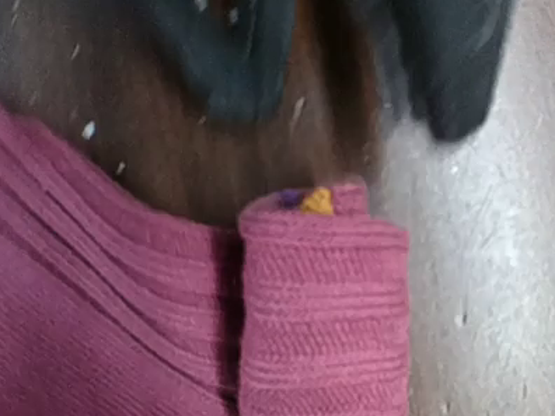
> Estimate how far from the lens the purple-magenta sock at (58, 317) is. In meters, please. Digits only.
0.099
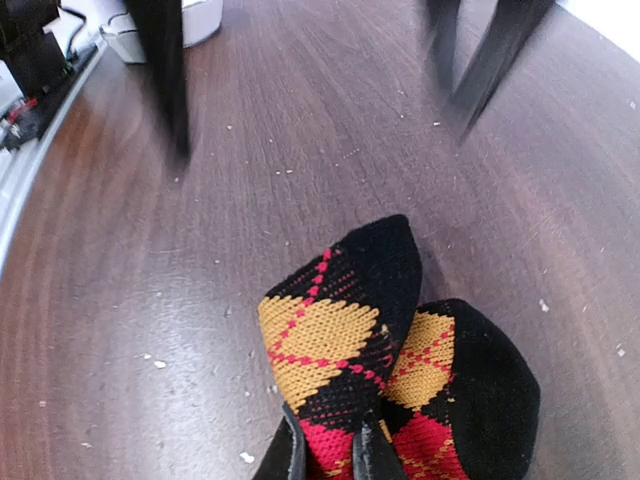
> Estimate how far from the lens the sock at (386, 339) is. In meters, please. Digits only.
0.083
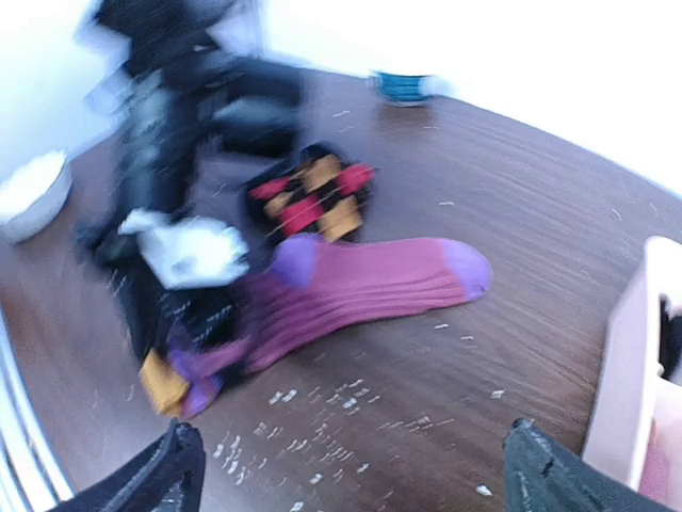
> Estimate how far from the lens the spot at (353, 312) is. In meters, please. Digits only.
0.269
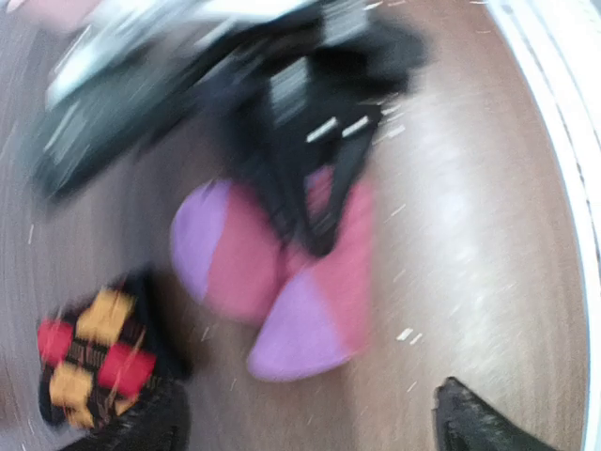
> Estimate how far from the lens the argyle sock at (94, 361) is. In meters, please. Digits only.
0.175
